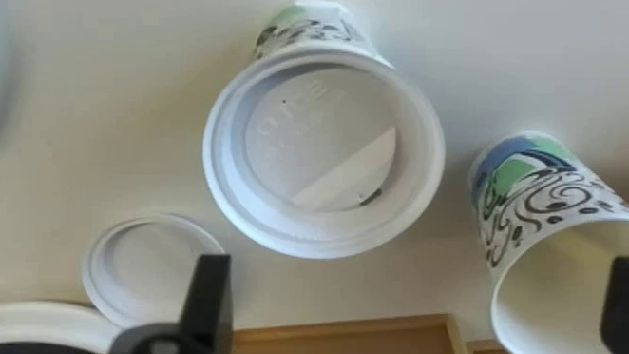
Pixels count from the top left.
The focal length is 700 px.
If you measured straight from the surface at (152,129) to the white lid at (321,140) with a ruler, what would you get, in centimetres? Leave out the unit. 15.3
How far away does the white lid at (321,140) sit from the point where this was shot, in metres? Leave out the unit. 0.274
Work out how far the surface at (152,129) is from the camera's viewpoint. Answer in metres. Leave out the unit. 0.394
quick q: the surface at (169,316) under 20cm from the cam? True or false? False
